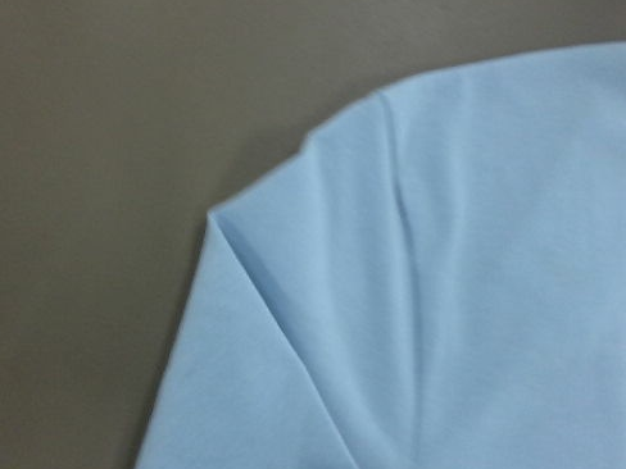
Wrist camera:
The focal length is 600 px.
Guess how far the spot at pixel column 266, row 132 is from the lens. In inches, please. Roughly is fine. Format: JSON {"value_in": 7}
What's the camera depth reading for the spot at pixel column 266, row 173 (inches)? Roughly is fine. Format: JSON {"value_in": 7}
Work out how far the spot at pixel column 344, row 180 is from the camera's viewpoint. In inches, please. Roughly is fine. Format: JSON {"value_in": 8}
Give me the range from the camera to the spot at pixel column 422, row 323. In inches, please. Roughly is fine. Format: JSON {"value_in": 8}
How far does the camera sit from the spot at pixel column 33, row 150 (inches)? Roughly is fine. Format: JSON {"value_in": 6}
